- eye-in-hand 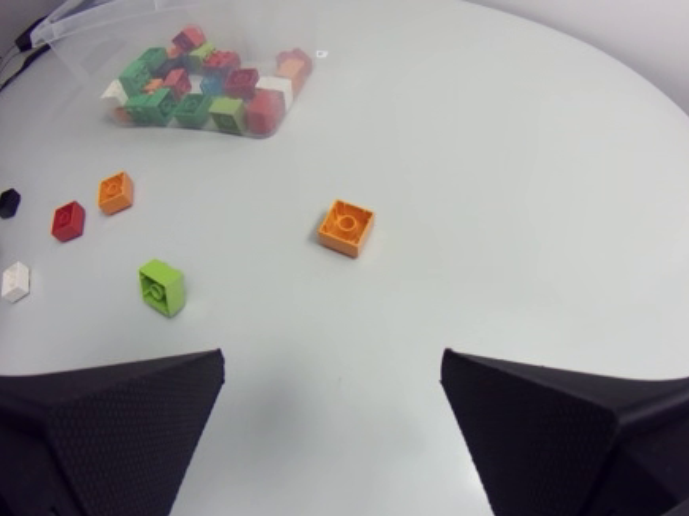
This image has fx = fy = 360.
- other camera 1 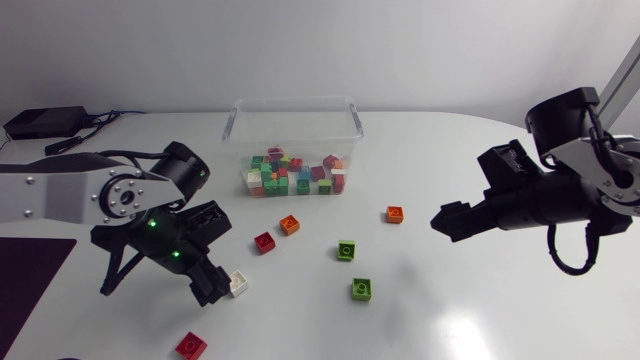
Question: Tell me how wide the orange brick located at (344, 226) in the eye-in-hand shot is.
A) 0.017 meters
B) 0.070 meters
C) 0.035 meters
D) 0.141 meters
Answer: C)

